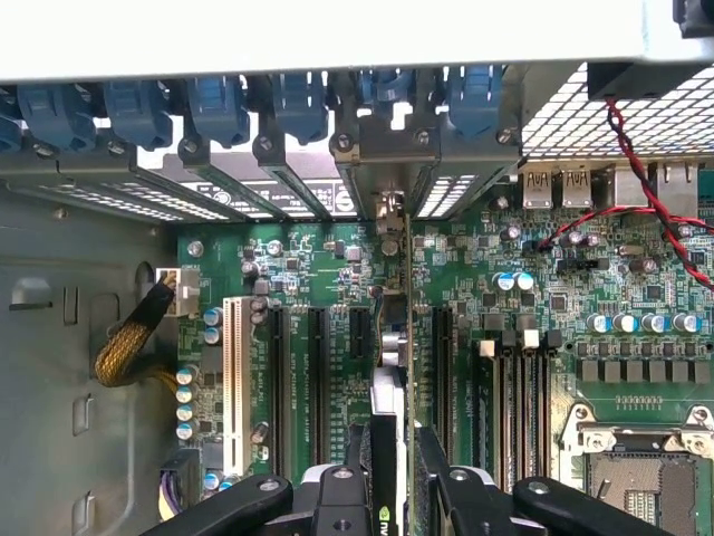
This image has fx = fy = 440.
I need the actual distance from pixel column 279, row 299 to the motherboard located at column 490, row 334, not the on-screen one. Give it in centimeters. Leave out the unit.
10.7
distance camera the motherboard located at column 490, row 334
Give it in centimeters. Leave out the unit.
21.8
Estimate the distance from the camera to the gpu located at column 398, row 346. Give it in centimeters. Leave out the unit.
16.3
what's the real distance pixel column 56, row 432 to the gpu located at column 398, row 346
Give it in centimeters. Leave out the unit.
12.6
